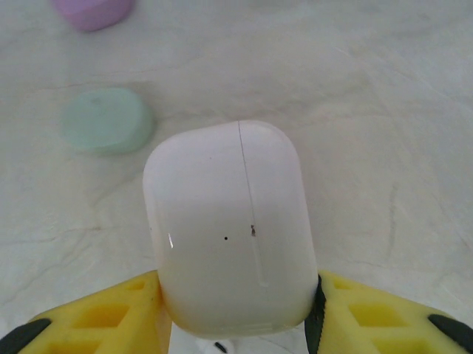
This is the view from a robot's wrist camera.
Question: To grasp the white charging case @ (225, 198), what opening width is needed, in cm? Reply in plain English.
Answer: The physical width of the white charging case @ (225, 198) comes out to 4.2 centimeters.

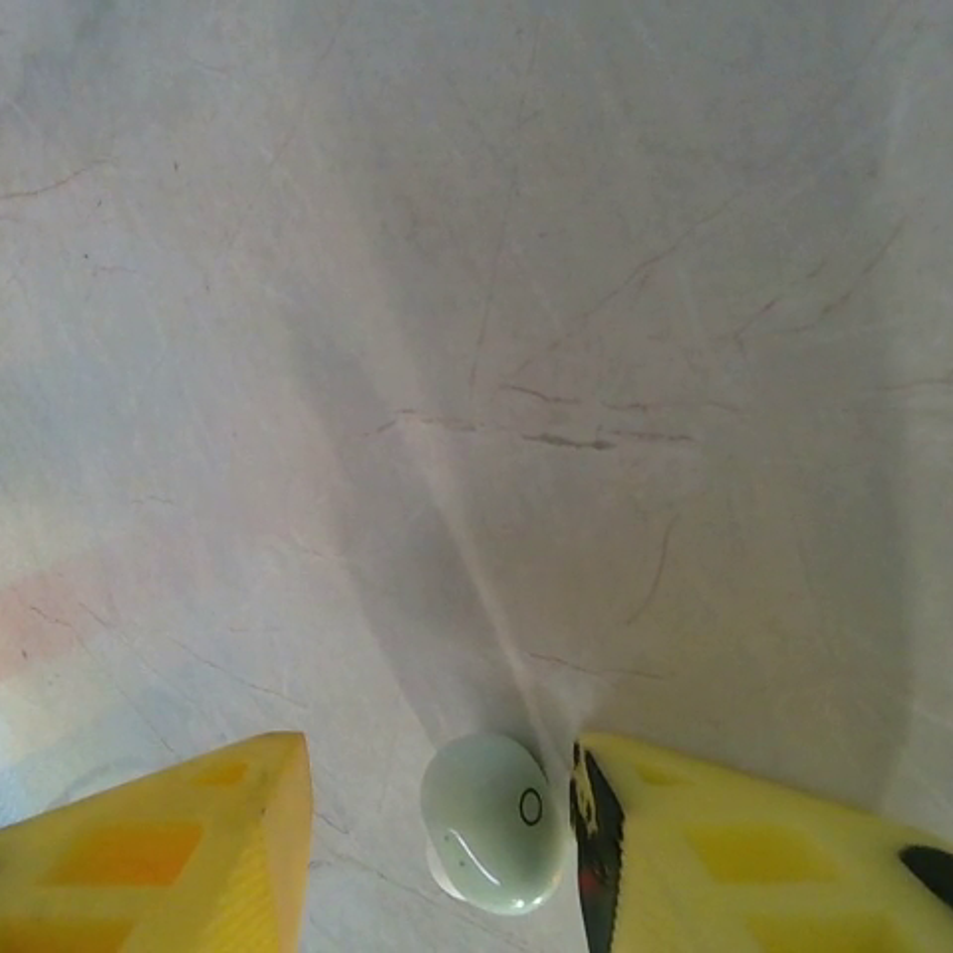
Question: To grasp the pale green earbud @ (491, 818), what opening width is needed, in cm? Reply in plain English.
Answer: The physical width of the pale green earbud @ (491, 818) comes out to 1.7 centimeters.

